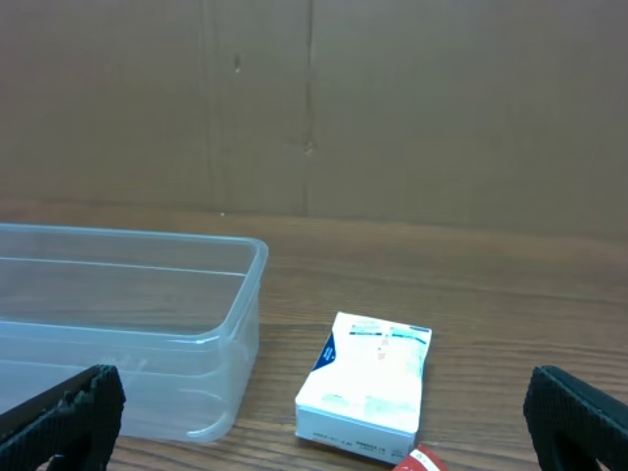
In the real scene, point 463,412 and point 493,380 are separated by 5 cm, point to point.
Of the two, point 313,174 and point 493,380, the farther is point 313,174.
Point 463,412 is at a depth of 32 cm.
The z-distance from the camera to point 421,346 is 33 cm.
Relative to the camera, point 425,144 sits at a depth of 59 cm.
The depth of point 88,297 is 40 cm.
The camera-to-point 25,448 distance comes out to 7 cm.
